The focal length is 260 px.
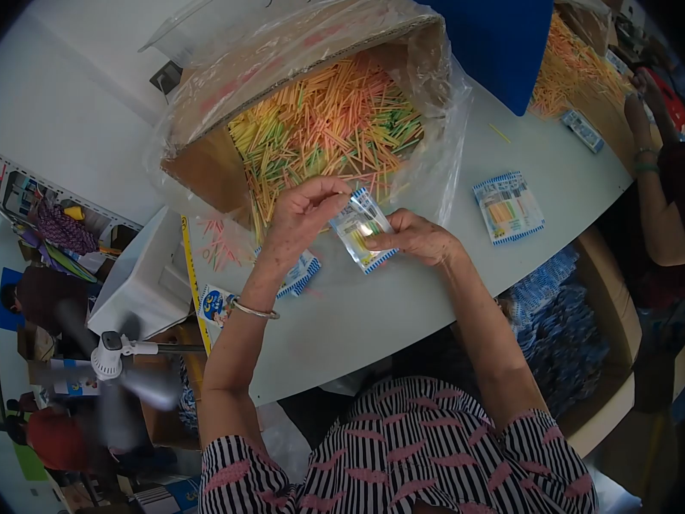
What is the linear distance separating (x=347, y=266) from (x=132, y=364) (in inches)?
40.31

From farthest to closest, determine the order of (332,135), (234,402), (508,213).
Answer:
1. (332,135)
2. (508,213)
3. (234,402)

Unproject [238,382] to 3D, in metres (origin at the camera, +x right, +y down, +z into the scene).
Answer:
(-0.137, 0.165, 0.298)

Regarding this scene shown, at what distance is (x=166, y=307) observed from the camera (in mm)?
649

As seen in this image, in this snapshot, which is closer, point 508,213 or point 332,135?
point 508,213

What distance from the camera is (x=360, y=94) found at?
1.441 ft

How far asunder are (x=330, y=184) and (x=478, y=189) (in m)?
0.25

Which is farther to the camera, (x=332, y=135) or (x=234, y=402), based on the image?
(x=332, y=135)

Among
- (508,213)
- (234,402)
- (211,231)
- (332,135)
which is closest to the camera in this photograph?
(234,402)

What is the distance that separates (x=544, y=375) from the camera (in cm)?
44.4

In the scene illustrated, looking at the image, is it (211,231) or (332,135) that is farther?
(211,231)

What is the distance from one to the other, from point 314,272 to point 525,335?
1.643ft

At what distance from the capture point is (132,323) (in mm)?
560

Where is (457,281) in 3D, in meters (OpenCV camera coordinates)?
(0.150, 0.030, 0.317)

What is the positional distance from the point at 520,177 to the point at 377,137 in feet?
0.88

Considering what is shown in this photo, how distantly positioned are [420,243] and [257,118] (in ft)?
1.40

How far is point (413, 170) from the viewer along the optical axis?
1.294ft

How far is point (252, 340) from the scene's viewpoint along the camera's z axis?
0.29m

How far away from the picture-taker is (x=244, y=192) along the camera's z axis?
450mm

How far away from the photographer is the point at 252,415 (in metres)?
0.29

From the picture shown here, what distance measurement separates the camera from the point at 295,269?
16.60 inches

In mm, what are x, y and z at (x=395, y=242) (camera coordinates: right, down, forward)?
(65, -18, 318)

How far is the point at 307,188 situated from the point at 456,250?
19.8 centimetres
